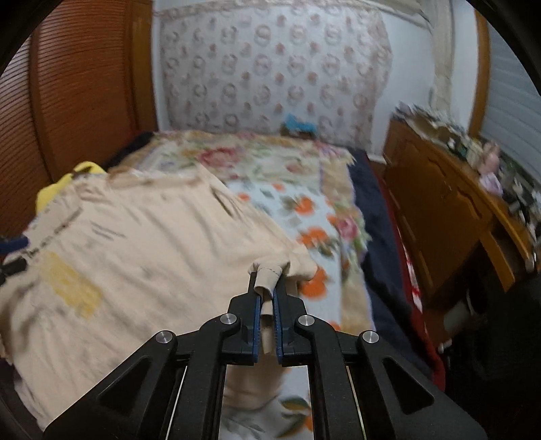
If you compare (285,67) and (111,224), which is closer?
(111,224)

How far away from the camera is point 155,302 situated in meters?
0.191

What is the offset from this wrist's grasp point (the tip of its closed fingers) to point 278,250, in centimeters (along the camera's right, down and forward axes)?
(1.6, -0.5, 12.0)

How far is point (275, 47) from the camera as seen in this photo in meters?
1.395

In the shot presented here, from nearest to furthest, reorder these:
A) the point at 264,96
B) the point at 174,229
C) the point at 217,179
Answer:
the point at 174,229
the point at 217,179
the point at 264,96

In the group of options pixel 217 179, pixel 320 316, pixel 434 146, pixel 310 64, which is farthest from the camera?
pixel 310 64

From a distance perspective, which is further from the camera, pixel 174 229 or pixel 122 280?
pixel 174 229

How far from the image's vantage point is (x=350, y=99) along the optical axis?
1.569m

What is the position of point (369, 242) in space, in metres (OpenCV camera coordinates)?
(0.354, 0.060, 0.643)

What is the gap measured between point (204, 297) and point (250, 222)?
0.121 m

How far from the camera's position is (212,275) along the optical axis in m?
0.223

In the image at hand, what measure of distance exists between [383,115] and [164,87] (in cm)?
232.3

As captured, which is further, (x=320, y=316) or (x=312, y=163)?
(x=312, y=163)

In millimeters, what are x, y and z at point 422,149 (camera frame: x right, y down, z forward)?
(1129, -539, 1103)

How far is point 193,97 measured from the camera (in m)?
1.805

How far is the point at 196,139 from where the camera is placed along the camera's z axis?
1.305 metres

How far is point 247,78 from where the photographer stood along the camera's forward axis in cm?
163.8

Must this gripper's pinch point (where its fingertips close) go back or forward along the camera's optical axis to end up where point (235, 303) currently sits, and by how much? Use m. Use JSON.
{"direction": "back", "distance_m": 0.041}

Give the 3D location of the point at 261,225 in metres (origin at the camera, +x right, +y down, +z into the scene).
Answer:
(-0.004, 0.001, 0.282)

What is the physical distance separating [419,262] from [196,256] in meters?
1.408

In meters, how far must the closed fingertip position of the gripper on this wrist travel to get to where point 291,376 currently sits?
0.099

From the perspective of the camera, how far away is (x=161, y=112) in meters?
1.940

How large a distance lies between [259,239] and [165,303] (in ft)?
0.449

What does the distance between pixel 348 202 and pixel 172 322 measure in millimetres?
787

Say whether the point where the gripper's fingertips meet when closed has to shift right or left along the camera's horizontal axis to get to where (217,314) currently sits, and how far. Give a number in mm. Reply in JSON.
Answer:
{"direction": "left", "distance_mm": 48}

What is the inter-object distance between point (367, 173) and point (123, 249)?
3.780 ft

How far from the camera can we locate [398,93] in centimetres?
141.4
